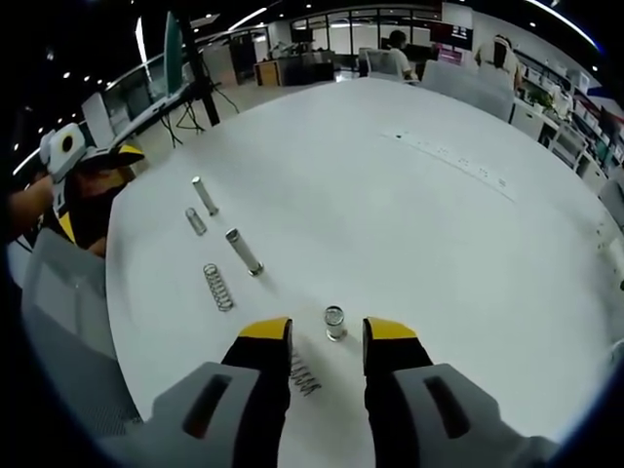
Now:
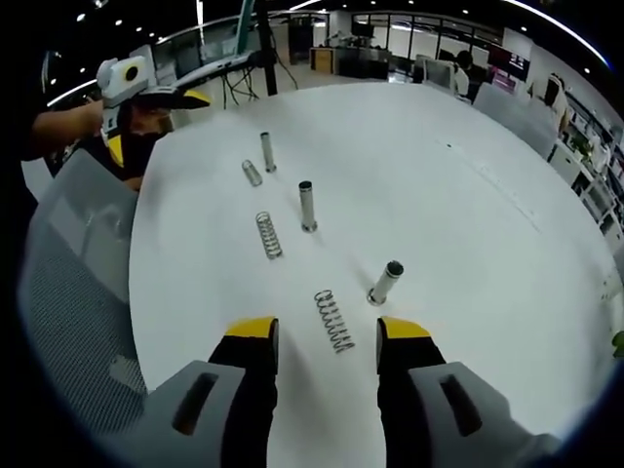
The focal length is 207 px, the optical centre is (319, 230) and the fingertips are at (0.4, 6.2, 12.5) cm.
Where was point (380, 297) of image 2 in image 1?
[339, 332]
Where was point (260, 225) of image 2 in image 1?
[209, 278]
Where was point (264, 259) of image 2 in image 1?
[219, 313]
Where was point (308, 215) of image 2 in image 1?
[249, 260]
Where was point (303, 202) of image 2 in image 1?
[238, 250]
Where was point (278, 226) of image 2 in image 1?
[226, 275]
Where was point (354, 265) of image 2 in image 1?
[307, 302]
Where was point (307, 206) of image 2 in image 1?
[243, 252]
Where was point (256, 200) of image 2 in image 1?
[203, 250]
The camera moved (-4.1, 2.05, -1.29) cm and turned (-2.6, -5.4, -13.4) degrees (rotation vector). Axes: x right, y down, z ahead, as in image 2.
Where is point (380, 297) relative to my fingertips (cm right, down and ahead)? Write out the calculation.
In image 1: (339, 332)
Lens distortion: too large to triangulate
Estimated depth ≈ 15.7 cm
Right of the camera ≈ 4.9 cm
Down from the camera ≈ 5.5 cm
Offset = (right, down, depth) - fingertips = (4.9, 5.5, 15.7) - (0.4, 6.2, 12.5) = (4.5, -0.7, 3.2) cm
Between the fingers? no
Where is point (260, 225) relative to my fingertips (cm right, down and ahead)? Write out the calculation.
In image 1: (209, 278)
Lens distortion: too large to triangulate
Estimated depth ≈ 21.5 cm
Right of the camera ≈ -6.3 cm
Down from the camera ≈ -0.5 cm
Offset = (right, down, depth) - fingertips = (-6.3, -0.5, 21.5) - (0.4, 6.2, 12.5) = (-6.7, -6.7, 9.0) cm
Between the fingers? no
